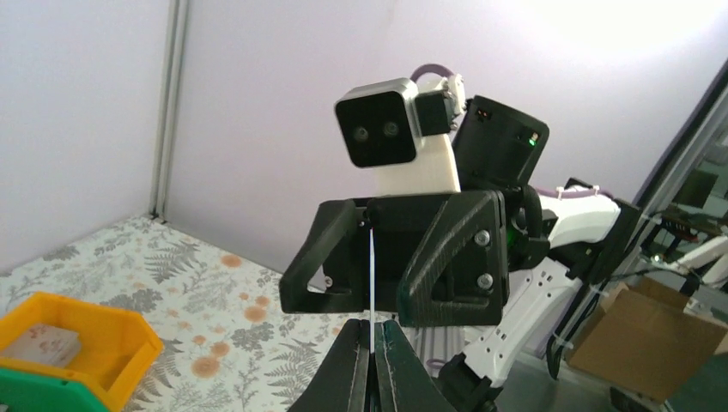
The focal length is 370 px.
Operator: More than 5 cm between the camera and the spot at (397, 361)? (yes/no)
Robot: yes
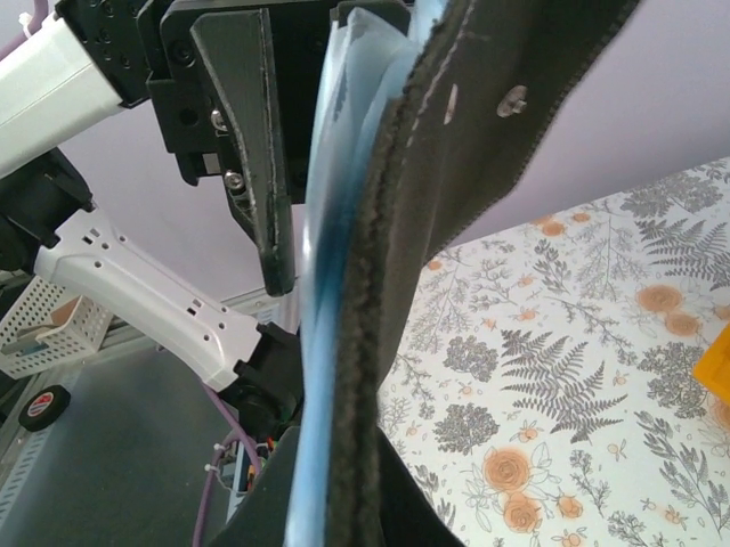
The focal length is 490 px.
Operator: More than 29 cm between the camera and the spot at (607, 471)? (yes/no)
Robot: yes
